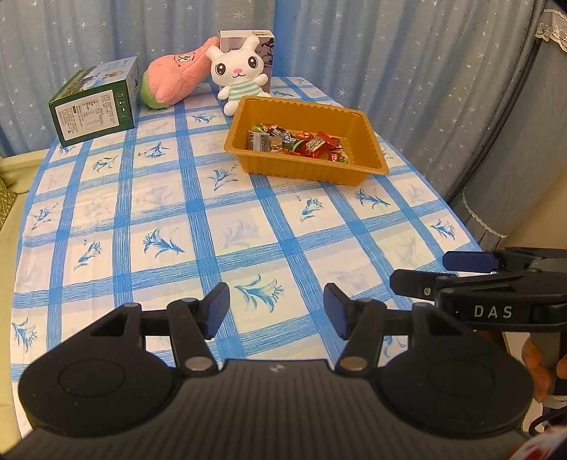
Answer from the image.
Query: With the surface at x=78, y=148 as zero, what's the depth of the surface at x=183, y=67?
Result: 7.9 centimeters
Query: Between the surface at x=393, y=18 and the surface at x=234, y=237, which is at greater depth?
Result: The surface at x=393, y=18
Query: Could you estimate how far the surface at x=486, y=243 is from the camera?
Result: 106.3 centimeters
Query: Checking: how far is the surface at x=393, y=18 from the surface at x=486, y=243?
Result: 115.6 centimeters
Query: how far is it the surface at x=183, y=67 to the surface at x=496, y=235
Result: 151.1 centimeters
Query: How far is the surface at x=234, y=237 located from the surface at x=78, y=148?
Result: 45.8 centimeters
